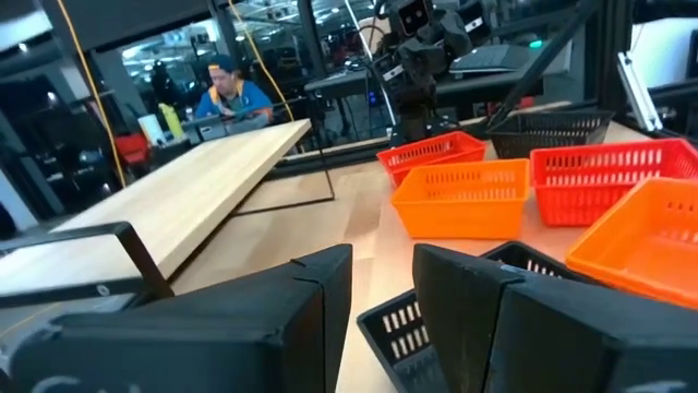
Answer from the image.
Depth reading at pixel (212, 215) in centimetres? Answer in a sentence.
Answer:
From the lens, pixel (212, 215) is about 28.5 cm away.
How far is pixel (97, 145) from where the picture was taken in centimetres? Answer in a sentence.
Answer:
Pixel (97, 145) lies at roughly 226.0 cm from the camera.
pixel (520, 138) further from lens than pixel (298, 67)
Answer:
No
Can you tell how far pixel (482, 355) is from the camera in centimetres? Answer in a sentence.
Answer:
The estimated depth of pixel (482, 355) from the camera is 6.7 cm.
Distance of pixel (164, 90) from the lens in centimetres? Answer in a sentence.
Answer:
Seen from the camera, pixel (164, 90) lies at a depth of 231.3 cm.
